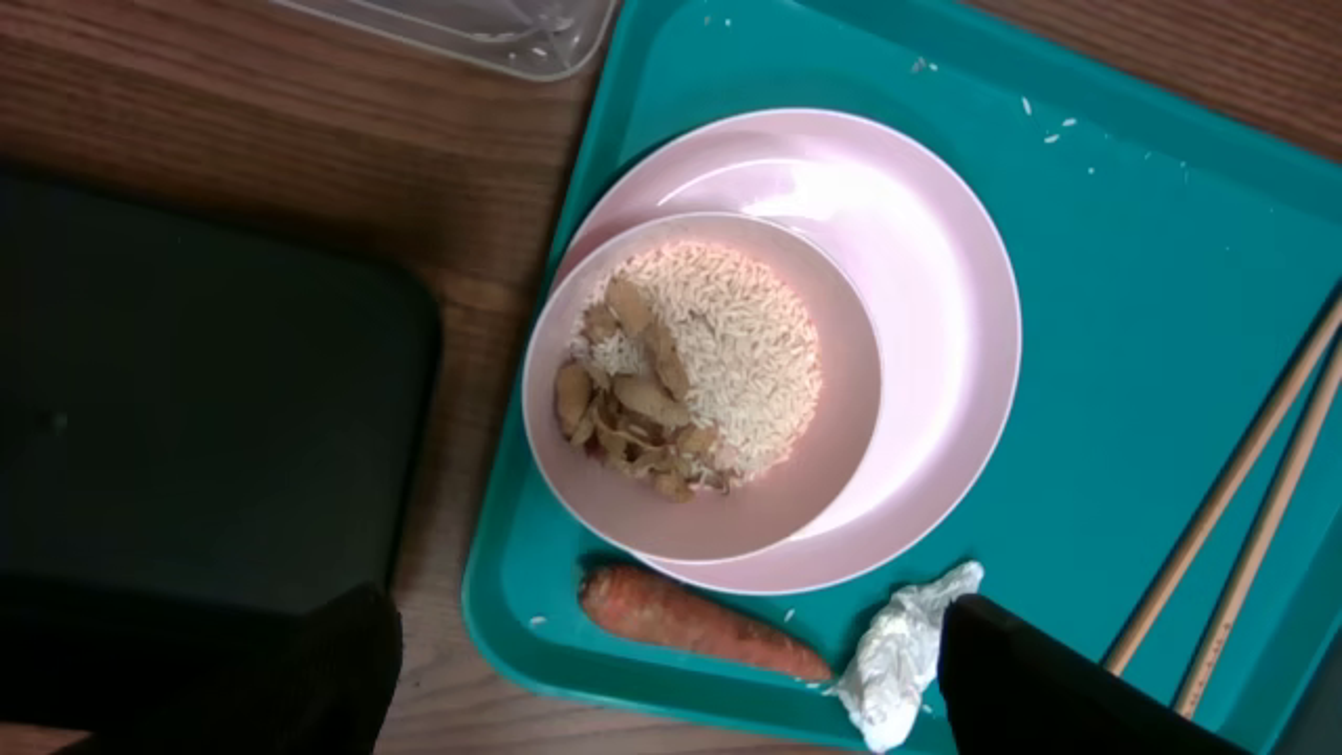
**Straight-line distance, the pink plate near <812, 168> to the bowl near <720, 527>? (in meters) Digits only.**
0.138

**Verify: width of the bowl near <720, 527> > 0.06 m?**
yes

